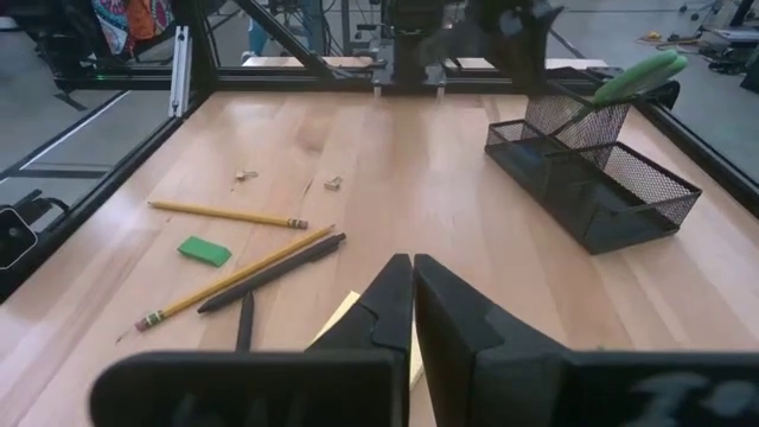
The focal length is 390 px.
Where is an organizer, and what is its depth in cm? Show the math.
Location: (567, 178)
Opposite edges: (490, 128), (667, 234)
Size in the image = √((667 - 490)² + (234 - 128)²) = 206 px
True size ≈ 22.0 cm
Distance = focal length × true size / size in the image = 390 × 22.0 / 206 = 41.7 cm
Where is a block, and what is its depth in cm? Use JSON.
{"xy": [204, 250], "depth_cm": 36.3}
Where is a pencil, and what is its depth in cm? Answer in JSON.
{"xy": [291, 223], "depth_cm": 39.4}
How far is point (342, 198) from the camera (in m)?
0.433
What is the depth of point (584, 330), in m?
0.298
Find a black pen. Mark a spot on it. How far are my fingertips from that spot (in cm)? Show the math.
Where the fingertips would meet: pixel (415, 275), depth ≈ 10.9 cm
Black pen: pixel (312, 254), depth ≈ 35.7 cm
Ahead = object depth - fingertip depth = 35.7 - 10.9 = 24.8 cm
Right of the fingertips ≈ -7.2 cm
Down from the fingertips ≈ 2.2 cm
Distance = √(ahead² + right² + down²) = √(24.8² + (-7.2)² + 2.2²) = 25.9 cm
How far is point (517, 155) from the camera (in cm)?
44.8
